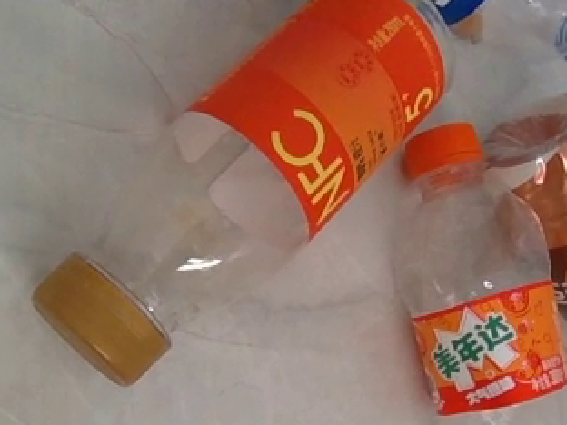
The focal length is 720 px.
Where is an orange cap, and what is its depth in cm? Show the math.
Pixel: (453, 142)
Edge pixels: (404, 159), (479, 137)
Apparent span = √((479 − 404)² + (159 − 137)²) = 78 px
True span ≈ 3.1 cm
Distance from the camera = focal length × true span ÷ apparent span = 720 × 3.1 ÷ 78 = 28.6 cm
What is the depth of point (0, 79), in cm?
22.5
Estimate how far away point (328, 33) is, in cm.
22.3
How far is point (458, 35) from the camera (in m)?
0.33
